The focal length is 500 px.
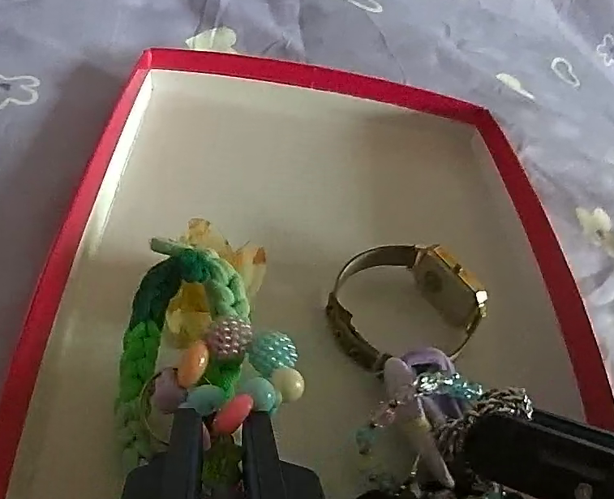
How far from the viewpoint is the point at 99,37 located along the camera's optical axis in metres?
0.28

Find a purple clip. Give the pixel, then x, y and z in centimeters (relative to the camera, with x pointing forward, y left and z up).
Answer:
[422,367], at (16.8, -4.1, -4.0)

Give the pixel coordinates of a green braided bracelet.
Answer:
(154, 350)

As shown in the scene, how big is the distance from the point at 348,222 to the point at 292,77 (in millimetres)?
104

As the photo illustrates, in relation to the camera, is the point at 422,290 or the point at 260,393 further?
the point at 422,290

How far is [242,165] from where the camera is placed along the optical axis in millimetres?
245

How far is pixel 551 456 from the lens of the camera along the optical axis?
4.45 inches

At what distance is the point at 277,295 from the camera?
19.6cm

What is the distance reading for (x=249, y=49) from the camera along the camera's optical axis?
0.32 meters

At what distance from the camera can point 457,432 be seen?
0.14 m

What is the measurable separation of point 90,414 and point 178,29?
269mm

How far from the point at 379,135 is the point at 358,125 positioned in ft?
0.04

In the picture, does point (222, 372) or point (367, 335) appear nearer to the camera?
point (222, 372)

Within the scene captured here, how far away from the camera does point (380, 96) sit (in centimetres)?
29.5

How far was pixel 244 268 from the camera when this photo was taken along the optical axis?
6.50 inches

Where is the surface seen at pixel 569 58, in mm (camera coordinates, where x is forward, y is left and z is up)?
(485, -305, 218)

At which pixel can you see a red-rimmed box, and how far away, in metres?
(308, 70), 0.282 metres

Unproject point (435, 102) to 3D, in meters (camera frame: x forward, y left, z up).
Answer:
(0.298, -0.082, 0.092)

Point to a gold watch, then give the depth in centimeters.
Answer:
(414,294), 21.3 centimeters

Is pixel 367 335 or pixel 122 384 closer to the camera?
pixel 122 384

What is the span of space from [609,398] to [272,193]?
175 millimetres
